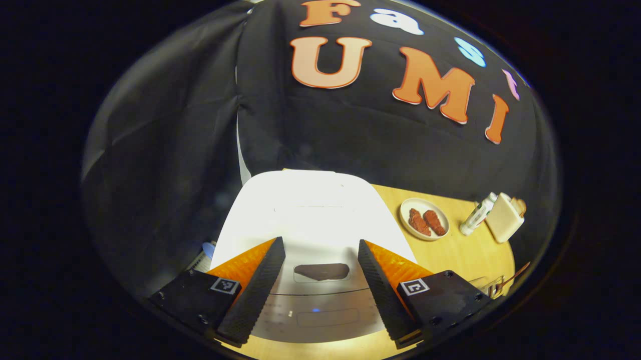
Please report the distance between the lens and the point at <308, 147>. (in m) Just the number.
0.700

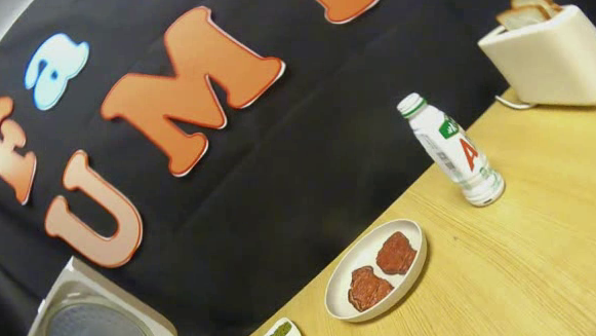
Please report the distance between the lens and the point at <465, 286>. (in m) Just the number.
0.302

